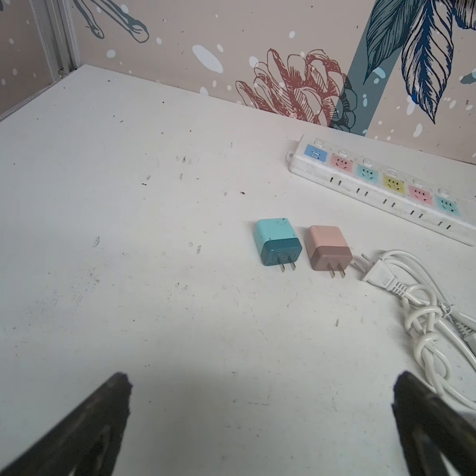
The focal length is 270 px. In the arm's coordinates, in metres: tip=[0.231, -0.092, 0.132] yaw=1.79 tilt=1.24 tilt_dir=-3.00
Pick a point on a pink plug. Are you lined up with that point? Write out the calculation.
Pink plug: pixel (328, 248)
Where the gripper would land if lowered straight down: (214, 446)
Gap right in the picture ≈ 0.104 m
Gap up in the picture ≈ 0.161 m
Picture right, in the arm's axes = (cos(yaw), sin(yaw)) = (cos(1.79), sin(1.79)) = (-0.217, 0.976)
Picture up, in the arm's axes = (-sin(yaw), cos(yaw)) = (-0.976, -0.217)
Move = gap right × picture right + gap up × picture up = 0.104 × (-0.217, 0.976) + 0.161 × (-0.976, -0.217) = (-0.180, 0.067) m
Target = tip + move = (0.231, -0.092) + (-0.180, 0.067) = (0.051, -0.025) m
Distance to move = √((-0.180)² + 0.067²) = 0.192 m
Lined up (within 0.02 m)? 0.192 ≥ 0.02, so no
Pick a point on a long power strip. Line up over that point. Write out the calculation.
Long power strip: pixel (386, 186)
Where the gripper would land if lowered straight down: (214, 446)
Gap right in the picture ≈ 0.221 m
Gap up in the picture ≈ 0.292 m
Picture right, in the arm's axes = (cos(yaw), sin(yaw)) = (cos(1.79), sin(1.79)) = (-0.217, 0.976)
Picture up, in the arm's axes = (-sin(yaw), cos(yaw)) = (-0.976, -0.217)
Move = gap right × picture right + gap up × picture up = 0.221 × (-0.217, 0.976) + 0.292 × (-0.976, -0.217) = (-0.333, 0.152) m
Target = tip + move = (0.231, -0.092) + (-0.333, 0.152) = (-0.102, 0.060) m
Distance to move = √((-0.333)² + 0.152²) = 0.366 m
Lined up to begin with (within 0.02 m)? 0.366 ≥ 0.02, so no
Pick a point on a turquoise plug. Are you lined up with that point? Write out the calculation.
Turquoise plug: pixel (277, 243)
Where the gripper would land if lowered straight down: (214, 446)
Gap right in the picture ≈ 0.046 m
Gap up in the picture ≈ 0.157 m
Picture right, in the arm's axes = (cos(yaw), sin(yaw)) = (cos(1.79), sin(1.79)) = (-0.217, 0.976)
Picture up, in the arm's axes = (-sin(yaw), cos(yaw)) = (-0.976, -0.217)
Move = gap right × picture right + gap up × picture up = 0.046 × (-0.217, 0.976) + 0.157 × (-0.976, -0.217) = (-0.163, 0.011) m
Target = tip + move = (0.231, -0.092) + (-0.163, 0.011) = (0.068, -0.081) m
Distance to move = √((-0.163)² + 0.011²) = 0.163 m
Lined up (within 0.02 m)? 0.163 ≥ 0.02, so no
